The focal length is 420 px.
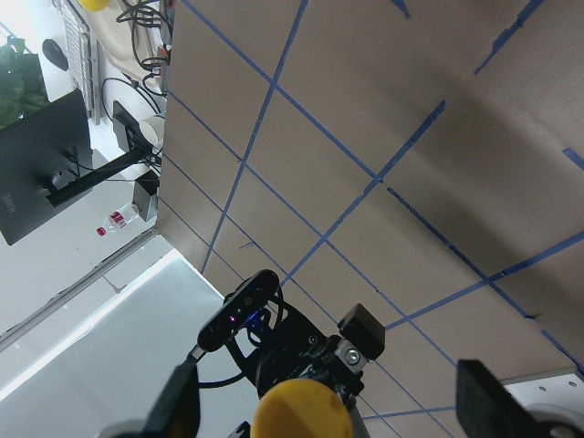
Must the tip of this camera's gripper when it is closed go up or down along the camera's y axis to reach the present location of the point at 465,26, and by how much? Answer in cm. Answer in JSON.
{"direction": "up", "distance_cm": 27.4}

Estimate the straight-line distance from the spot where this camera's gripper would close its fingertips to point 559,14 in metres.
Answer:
0.439

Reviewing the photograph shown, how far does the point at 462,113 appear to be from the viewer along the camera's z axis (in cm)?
53.9

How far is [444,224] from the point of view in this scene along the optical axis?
0.665 metres

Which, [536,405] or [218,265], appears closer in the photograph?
[536,405]

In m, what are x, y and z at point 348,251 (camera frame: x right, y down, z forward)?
(0.111, 0.066, 0.872)

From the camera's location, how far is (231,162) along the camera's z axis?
0.957m

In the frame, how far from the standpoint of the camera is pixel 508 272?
64.0 centimetres

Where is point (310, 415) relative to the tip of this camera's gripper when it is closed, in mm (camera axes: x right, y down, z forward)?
(-3, 40, 50)

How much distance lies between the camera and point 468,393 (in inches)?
5.35

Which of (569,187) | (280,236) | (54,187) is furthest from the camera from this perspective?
(54,187)

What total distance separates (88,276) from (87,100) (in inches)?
22.92

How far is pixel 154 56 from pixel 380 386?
3.324 ft

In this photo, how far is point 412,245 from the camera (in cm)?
74.1

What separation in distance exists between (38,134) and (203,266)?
646 mm

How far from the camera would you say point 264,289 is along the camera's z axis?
369 millimetres

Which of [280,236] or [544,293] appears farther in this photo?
[280,236]

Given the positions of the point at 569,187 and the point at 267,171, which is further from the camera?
the point at 267,171

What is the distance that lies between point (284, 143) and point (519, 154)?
1.346 ft

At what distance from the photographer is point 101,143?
1.582 meters

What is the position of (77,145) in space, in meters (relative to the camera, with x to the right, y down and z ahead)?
(-0.621, -0.211, 1.215)

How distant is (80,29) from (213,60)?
61.1 cm

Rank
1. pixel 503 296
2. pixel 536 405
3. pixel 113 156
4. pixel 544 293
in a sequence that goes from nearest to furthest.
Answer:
pixel 544 293, pixel 503 296, pixel 536 405, pixel 113 156

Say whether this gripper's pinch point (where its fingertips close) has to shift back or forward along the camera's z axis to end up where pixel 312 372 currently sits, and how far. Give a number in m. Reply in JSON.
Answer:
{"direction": "forward", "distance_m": 0.120}

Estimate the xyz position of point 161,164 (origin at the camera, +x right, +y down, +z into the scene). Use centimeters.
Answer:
(-41.0, -16.8, 131.2)

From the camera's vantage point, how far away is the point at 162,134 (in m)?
1.131

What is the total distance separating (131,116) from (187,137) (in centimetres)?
39.3
